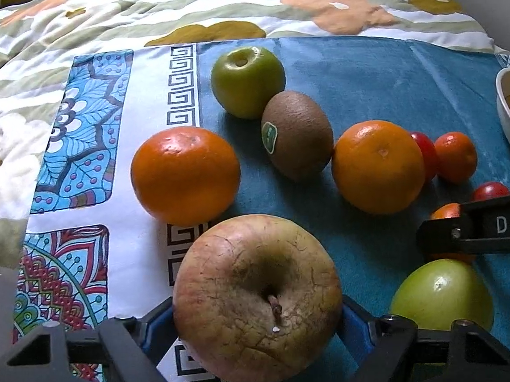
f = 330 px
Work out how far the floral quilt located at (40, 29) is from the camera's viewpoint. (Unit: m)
about 0.659 m
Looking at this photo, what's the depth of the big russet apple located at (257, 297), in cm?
about 11.7 cm
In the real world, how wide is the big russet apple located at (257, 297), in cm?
about 6.6 cm
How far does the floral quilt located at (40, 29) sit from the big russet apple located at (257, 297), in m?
about 0.998 m
